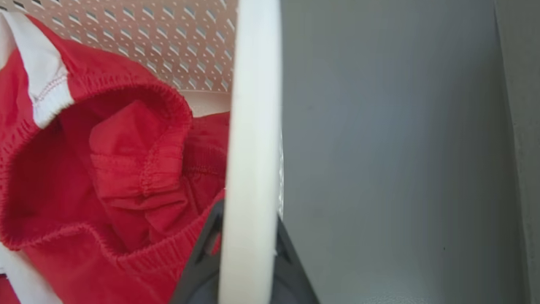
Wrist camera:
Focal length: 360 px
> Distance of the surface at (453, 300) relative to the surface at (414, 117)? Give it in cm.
12.3
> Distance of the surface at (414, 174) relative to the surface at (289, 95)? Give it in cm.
10.5
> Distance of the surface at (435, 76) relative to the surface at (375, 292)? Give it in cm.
15.5
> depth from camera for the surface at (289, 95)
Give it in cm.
27.9
